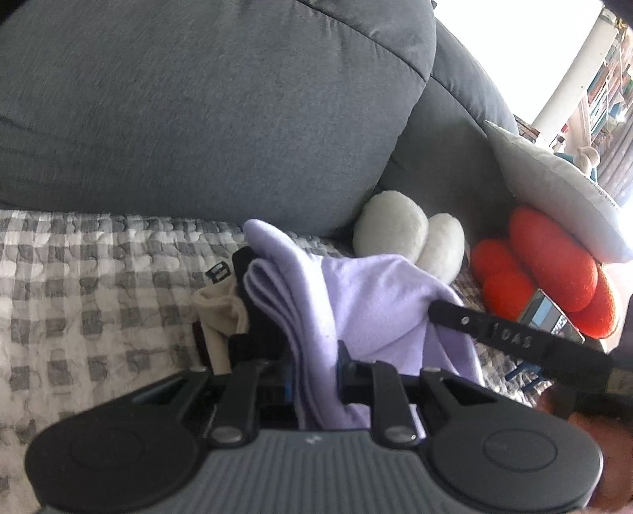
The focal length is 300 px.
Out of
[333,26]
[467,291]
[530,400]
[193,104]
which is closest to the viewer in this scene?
[193,104]

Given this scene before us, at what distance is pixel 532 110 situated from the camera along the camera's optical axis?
86.3cm

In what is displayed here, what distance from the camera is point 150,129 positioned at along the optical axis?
20.2cm

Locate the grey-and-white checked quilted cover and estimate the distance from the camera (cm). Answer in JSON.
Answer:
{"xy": [99, 285], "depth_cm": 18.8}

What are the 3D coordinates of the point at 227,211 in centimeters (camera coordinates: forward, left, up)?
(28.5, 8.7, 6.8)

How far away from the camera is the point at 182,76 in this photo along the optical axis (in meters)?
0.192

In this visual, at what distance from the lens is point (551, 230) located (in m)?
0.422

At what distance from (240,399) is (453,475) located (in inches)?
2.31

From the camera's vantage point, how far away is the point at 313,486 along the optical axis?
0.047m

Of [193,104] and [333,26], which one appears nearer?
[193,104]

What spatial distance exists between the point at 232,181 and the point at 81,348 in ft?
0.652

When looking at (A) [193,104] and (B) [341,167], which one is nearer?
(A) [193,104]

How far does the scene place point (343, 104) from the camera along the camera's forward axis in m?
0.284

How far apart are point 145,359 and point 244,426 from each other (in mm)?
148

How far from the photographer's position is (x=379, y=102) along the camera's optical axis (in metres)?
0.312

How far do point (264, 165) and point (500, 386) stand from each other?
0.416 meters

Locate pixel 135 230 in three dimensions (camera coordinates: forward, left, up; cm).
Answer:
(23.9, 16.7, 4.6)

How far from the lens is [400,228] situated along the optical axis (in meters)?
0.349
